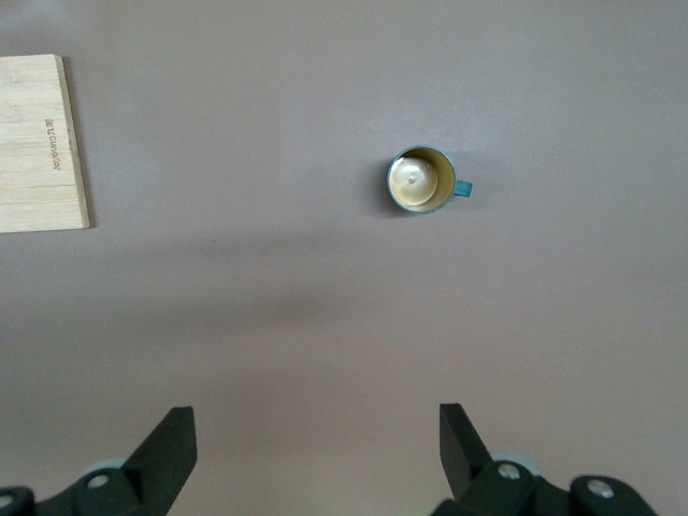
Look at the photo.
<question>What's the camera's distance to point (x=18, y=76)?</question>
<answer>56.7 cm</answer>
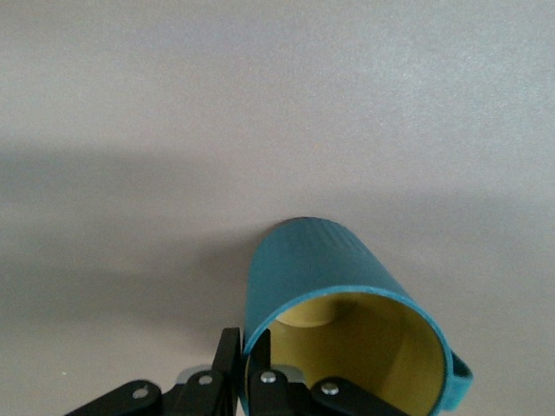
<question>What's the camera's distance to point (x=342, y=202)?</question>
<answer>22.6 cm</answer>
